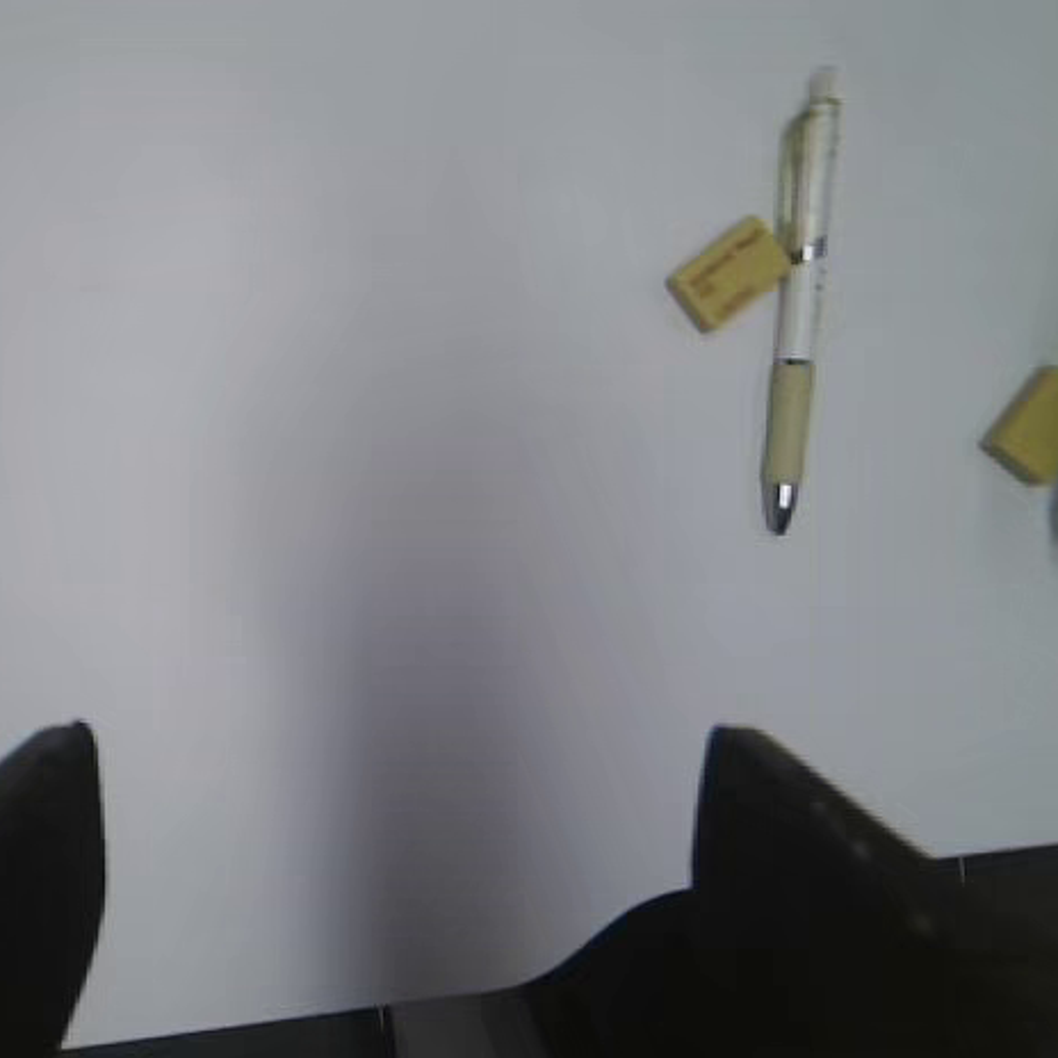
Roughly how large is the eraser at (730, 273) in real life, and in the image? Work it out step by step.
True size ≈ 3.4 cm
Edge pixels: (685, 308), (776, 239)
Size in the image = √((776 - 685)² + (308 - 239)²) = 114 px
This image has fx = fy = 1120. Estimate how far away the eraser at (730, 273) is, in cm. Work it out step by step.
Depth = focal length × true size / size in the image = 1120 × 3.4 / 114 = 33.4 cm
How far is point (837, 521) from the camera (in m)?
0.355
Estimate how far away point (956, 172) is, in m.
0.355
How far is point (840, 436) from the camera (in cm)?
35.4
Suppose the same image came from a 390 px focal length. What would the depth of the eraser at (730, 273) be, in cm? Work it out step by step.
Depth = focal length × true size / size in the image = 390 × 3.4 / 114 = 11.6 cm
